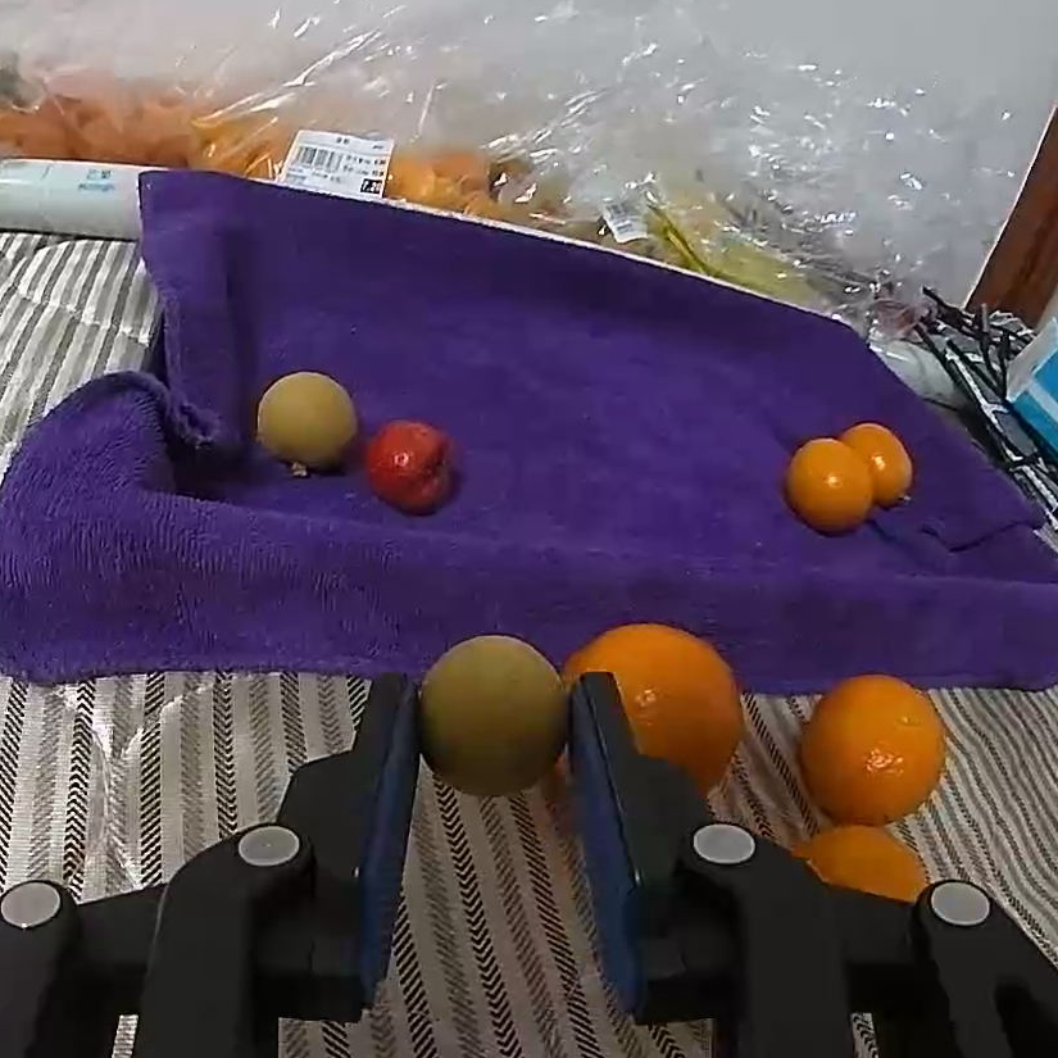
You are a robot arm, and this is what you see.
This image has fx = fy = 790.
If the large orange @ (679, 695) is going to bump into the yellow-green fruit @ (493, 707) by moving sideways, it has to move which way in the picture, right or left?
left
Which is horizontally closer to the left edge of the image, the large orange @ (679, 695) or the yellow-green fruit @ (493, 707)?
the yellow-green fruit
